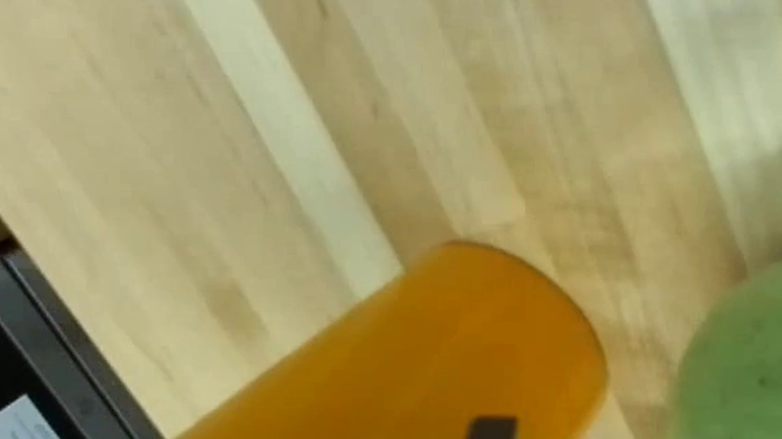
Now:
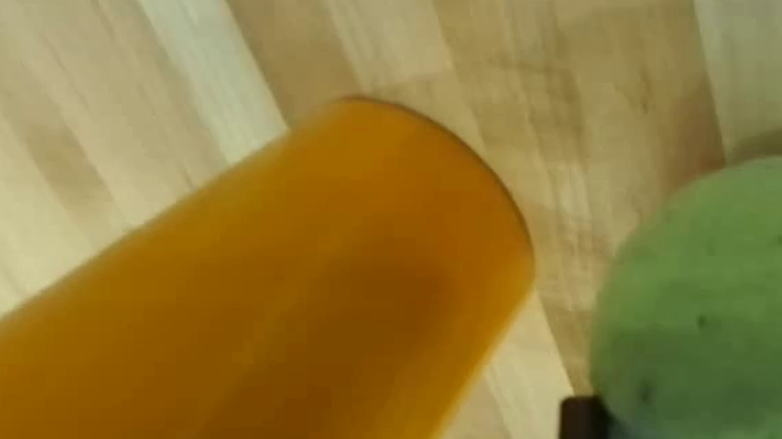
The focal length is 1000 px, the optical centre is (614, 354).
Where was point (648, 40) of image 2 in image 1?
[673, 181]
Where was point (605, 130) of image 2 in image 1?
[649, 254]
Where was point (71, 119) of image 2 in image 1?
[238, 275]
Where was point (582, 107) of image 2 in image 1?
[628, 237]
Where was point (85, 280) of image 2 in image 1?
[247, 400]
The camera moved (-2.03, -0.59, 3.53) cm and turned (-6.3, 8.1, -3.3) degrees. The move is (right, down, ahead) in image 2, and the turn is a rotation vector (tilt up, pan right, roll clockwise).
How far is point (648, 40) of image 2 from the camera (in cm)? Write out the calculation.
Same point in image 1: (673, 181)
Lens distortion: small
With the camera's turn undone = (673, 181) rotated by (6.3, -8.1, 3.3) degrees = (544, 64)
Parallax in x = 544 - 648 = -104 px
Pixels from centre = 544 - 614 = -70 px
Depth = (focal length * move right - pixels from centre * move ahead) / parallax = (1000 * (-2.03) - (-70) * 3.53) / (-104) = (-2030 - (-247.1)) / (-104) = -1782.9 / (-104) = 17.1 cm
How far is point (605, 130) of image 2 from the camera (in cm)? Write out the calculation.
Same point in image 1: (649, 254)
Lens distortion: small
With the camera's turn undone = (649, 254) rotated by (6.3, -8.1, 3.3) degrees = (516, 139)
Parallax in x = 516 - 605 = -89 px
Pixels from centre = 516 - 614 = -98 px
Depth = (focal length * move right - pixels from centre * move ahead) / parallax = (1000 * (-2.03) - (-98) * 3.53) / (-89) = (-2030 - (-345.94)) / (-89) = -1684.06 / (-89) = 18.9 cm
